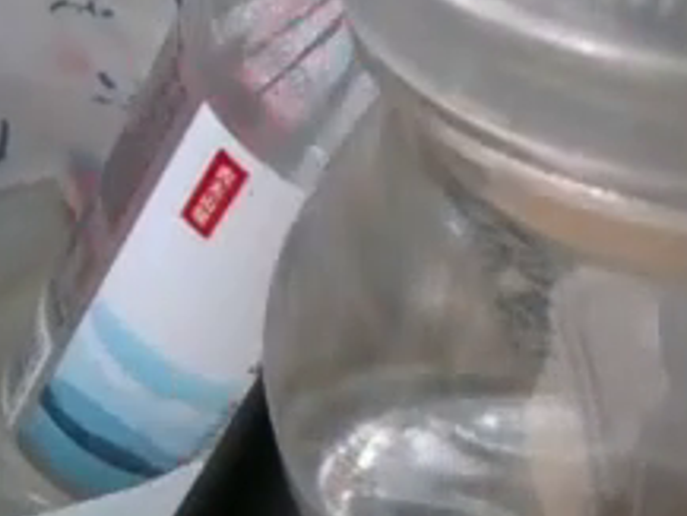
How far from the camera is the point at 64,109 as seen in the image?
30.9 cm

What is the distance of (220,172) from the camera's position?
0.172 meters

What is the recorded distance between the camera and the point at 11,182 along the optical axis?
0.317m

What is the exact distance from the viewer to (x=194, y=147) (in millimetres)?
173

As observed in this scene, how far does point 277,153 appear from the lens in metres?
0.169

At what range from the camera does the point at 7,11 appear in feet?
0.950

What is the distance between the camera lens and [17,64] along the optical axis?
298 millimetres
